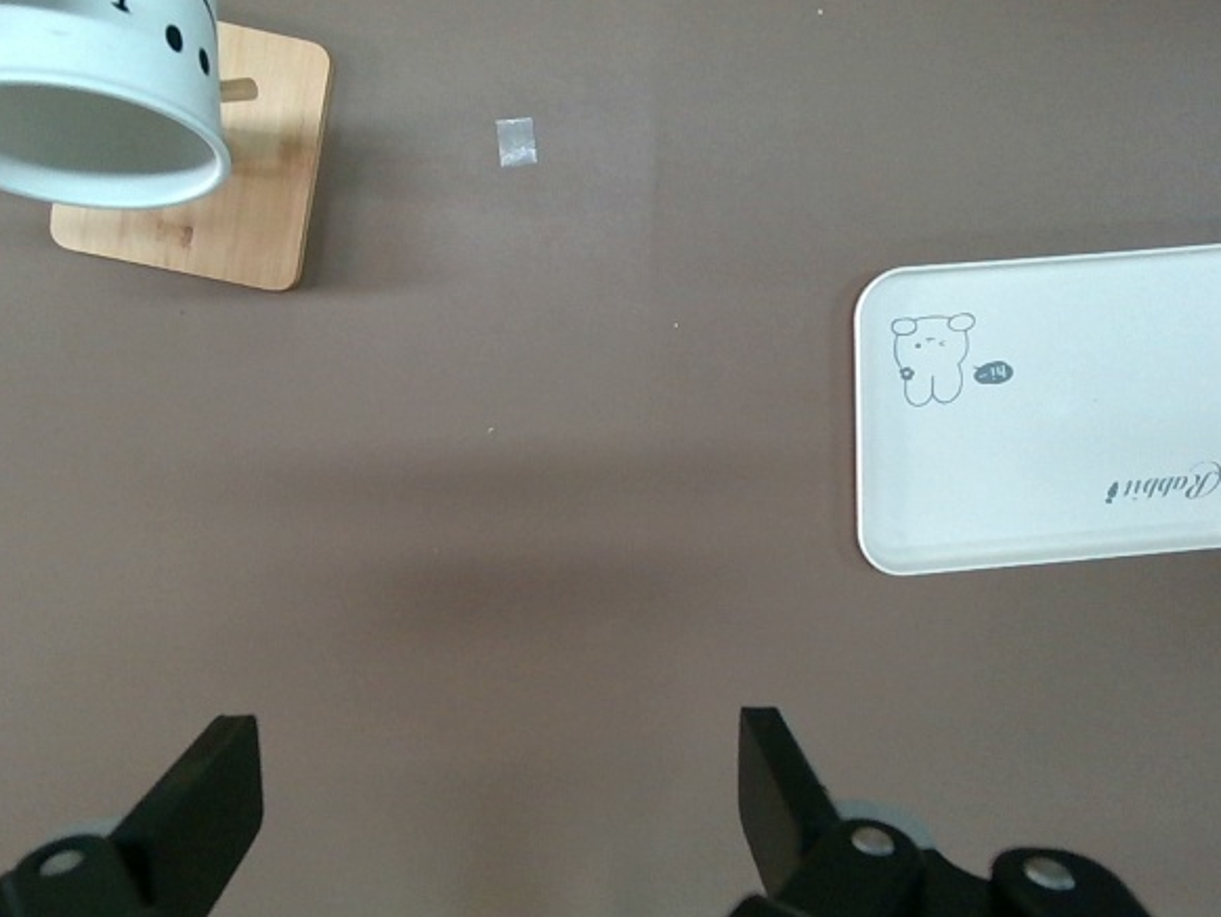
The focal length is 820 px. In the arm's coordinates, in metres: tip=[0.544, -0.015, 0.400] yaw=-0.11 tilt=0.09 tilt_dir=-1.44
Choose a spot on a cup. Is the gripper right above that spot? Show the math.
Cup: pixel (76, 47)
Going straight down, the gripper lands at: (528, 410)
Gap right in the image ≈ -0.129 m
Gap up in the image ≈ 0.161 m
Image right, in the arm's axes = (cos(yaw), sin(yaw)) = (cos(-0.11), sin(-0.11)) = (0.994, -0.110)
Image up, in the arm's axes = (-sin(yaw), cos(yaw)) = (0.110, 0.994)
Move = gap right × image right + gap up × image up = -0.129 × (0.994, -0.110) + 0.161 × (0.110, 0.994) = (-0.111, 0.174) m
Target = tip + move = (0.544, -0.015) + (-0.111, 0.174) = (0.433, 0.159) m
Distance to move = √((-0.111)² + 0.174²) = 0.206 m
Lined up (within 0.02 m)? 0.206 ≥ 0.02, so no
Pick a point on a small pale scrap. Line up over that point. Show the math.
Small pale scrap: pixel (521, 143)
Going straight down, the gripper lands at: (528, 410)
Gap right in the image ≈ -0.002 m
Gap up in the image ≈ 0.178 m
Image right, in the arm's axes = (cos(yaw), sin(yaw)) = (cos(-0.11), sin(-0.11)) = (0.994, -0.110)
Image up, in the arm's axes = (-sin(yaw), cos(yaw)) = (0.110, 0.994)
Move = gap right × image right + gap up × image up = -0.002 × (0.994, -0.110) + 0.178 × (0.110, 0.994) = (0.018, 0.177) m
Target = tip + move = (0.544, -0.015) + (0.018, 0.177) = (0.562, 0.162) m
Distance to move = √(0.018² + 0.177²) = 0.178 m
Lined up before moving (within 0.02 m)? 0.178 ≥ 0.02, so no
